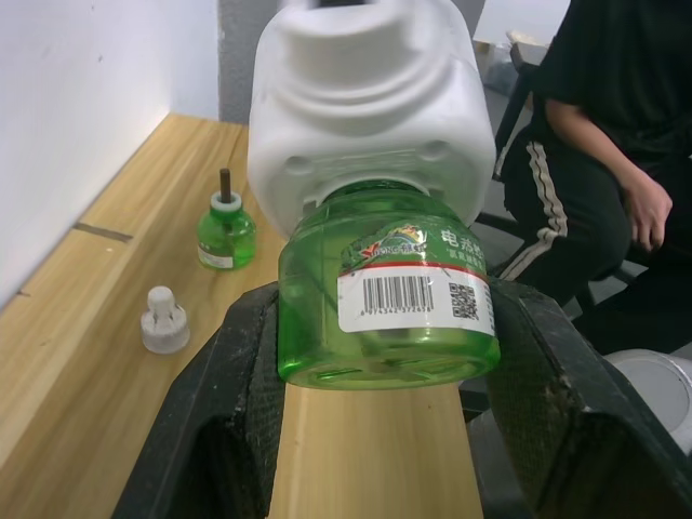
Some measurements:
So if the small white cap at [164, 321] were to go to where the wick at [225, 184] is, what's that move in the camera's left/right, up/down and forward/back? Right 19 millimeters, up 85 millimeters, forward 53 millimeters
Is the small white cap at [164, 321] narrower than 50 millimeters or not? Yep
